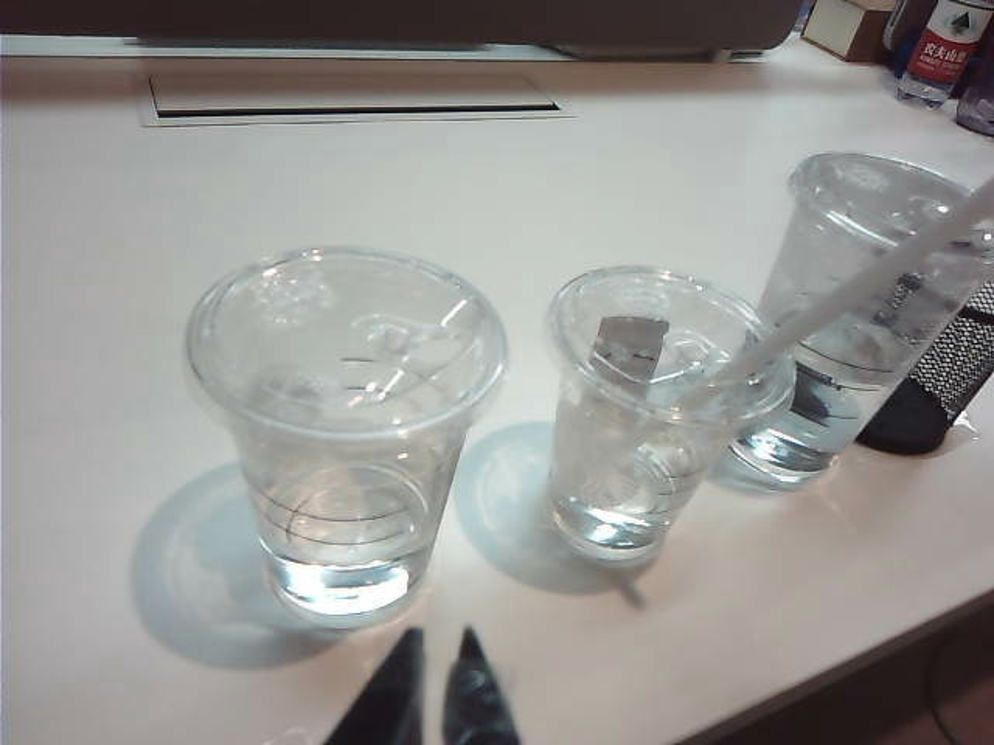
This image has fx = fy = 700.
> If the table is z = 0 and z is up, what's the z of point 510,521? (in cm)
0.0 cm
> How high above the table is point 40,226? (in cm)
0.0 cm
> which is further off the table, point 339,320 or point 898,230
Point 898,230
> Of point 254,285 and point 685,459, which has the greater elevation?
Point 254,285
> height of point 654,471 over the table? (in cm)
7.1 cm
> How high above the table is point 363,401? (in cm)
11.9 cm
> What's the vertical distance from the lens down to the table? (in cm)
26.2 cm
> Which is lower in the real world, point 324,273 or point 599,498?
Point 599,498
